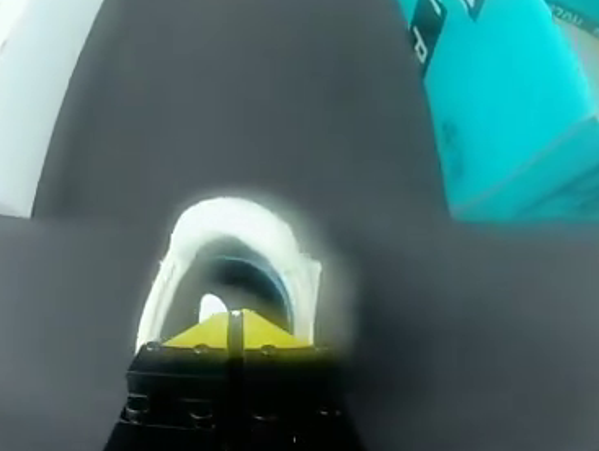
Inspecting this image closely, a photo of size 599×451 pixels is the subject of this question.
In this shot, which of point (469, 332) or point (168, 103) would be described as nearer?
point (469, 332)

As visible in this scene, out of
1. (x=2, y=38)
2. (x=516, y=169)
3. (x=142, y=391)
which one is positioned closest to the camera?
(x=142, y=391)

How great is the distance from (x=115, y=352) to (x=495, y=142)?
0.283 meters

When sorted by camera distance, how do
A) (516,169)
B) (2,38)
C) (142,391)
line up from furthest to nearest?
(2,38) → (516,169) → (142,391)

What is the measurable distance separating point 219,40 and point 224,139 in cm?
10.6

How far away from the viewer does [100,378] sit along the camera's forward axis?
203 mm

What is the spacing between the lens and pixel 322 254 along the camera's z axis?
237 mm

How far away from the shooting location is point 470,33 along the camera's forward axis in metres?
0.180

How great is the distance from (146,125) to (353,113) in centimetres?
16.9

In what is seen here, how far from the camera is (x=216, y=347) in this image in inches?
3.57

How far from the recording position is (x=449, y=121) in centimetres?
23.5

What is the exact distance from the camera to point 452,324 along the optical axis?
0.762ft

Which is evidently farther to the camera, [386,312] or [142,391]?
[386,312]

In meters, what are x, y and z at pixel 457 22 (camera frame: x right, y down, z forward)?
(0.118, -0.134, 0.192)

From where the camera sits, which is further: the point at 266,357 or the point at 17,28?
the point at 17,28

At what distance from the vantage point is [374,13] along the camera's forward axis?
293 millimetres

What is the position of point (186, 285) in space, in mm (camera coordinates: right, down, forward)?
(-46, 26, 136)

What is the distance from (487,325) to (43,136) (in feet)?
1.306

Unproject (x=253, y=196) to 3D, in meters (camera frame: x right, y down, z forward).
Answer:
(-0.032, -0.020, 0.243)

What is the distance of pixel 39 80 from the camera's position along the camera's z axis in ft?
0.686

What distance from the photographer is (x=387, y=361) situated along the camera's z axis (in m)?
0.223

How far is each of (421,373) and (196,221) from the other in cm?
19.7

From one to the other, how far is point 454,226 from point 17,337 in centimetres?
35.9
